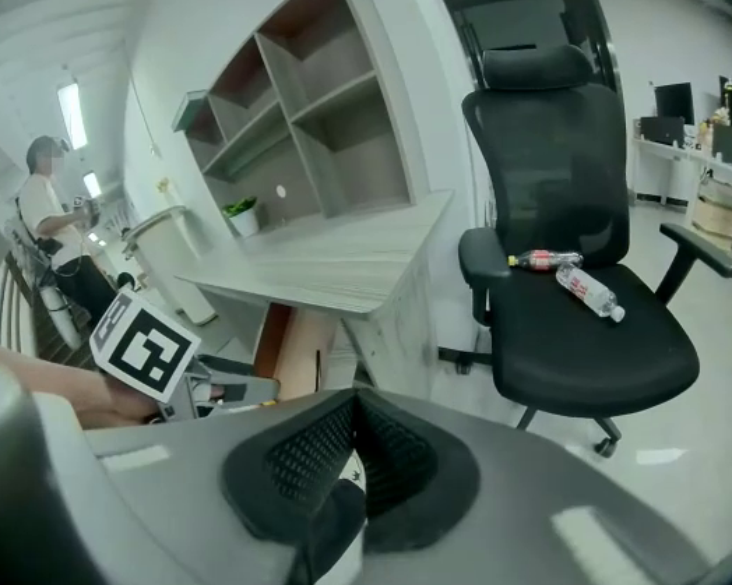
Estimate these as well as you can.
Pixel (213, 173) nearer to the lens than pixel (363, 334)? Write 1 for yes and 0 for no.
0
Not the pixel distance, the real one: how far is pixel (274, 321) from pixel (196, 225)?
1507 mm
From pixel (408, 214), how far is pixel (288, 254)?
Just about 241 mm.
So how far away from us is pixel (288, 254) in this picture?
384 mm.
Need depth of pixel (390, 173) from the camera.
Around 508 mm.
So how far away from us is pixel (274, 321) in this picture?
414 mm, roughly.
